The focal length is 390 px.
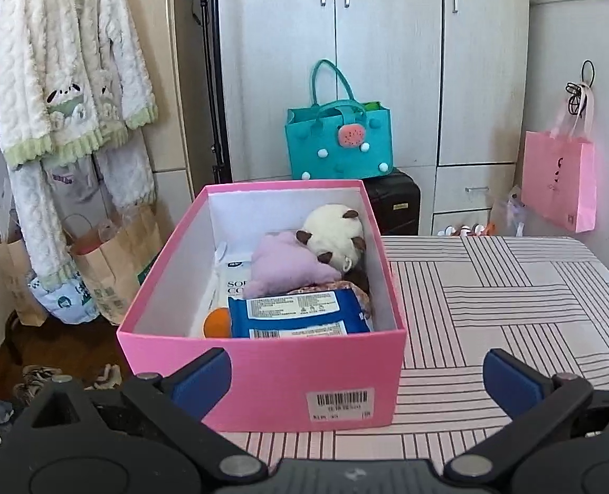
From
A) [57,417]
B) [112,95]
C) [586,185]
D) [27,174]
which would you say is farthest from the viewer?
[112,95]

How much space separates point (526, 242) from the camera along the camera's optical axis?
0.546 m

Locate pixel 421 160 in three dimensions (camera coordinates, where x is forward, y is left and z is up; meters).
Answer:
(1.293, -0.398, 0.303)

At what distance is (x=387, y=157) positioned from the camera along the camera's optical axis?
43.36 inches

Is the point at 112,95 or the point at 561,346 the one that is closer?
the point at 561,346

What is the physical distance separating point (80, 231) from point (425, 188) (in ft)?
4.397

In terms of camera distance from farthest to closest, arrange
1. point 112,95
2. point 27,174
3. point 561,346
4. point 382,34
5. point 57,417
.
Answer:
point 382,34 → point 112,95 → point 27,174 → point 561,346 → point 57,417

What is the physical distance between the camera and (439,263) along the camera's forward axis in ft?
1.676

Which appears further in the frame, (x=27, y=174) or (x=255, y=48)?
(x=255, y=48)

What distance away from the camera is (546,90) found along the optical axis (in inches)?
42.57

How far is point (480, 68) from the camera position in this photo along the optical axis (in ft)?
3.740

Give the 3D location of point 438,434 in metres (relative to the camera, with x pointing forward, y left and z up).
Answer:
(0.283, -0.106, -0.154)

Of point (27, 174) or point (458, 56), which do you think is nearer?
point (27, 174)

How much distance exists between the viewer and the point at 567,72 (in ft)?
3.105

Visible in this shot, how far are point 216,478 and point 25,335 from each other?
6.080 feet

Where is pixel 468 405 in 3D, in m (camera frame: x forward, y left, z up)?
(0.305, -0.142, -0.140)

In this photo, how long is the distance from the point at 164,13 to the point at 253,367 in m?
1.246

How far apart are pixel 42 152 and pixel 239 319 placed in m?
0.708

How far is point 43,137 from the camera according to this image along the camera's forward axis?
2.386 ft

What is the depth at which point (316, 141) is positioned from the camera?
104.5cm

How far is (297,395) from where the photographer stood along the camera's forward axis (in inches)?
10.65

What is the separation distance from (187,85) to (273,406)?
125.3 centimetres

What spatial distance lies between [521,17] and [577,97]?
414mm
